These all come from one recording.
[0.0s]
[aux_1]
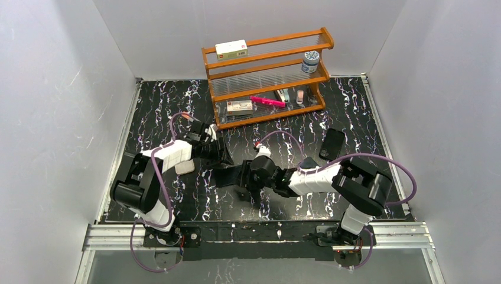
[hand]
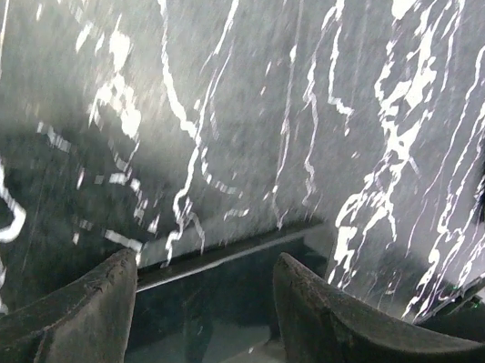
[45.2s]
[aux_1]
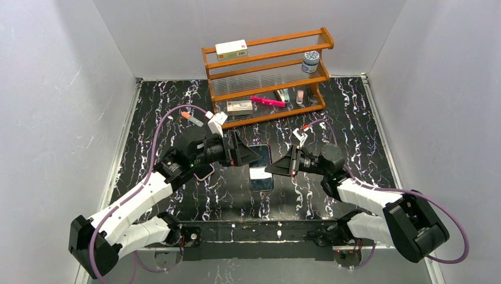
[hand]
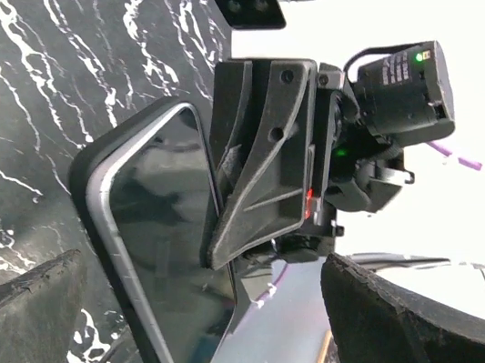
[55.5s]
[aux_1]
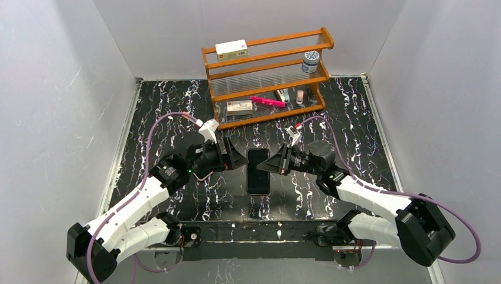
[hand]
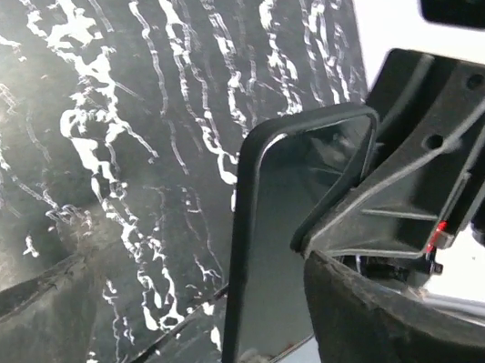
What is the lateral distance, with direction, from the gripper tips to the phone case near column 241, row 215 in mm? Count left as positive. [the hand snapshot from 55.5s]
-16
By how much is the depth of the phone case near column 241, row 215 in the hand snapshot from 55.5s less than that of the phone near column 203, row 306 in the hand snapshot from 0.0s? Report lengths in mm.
25
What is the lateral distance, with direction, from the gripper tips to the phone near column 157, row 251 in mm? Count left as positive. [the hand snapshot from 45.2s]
19
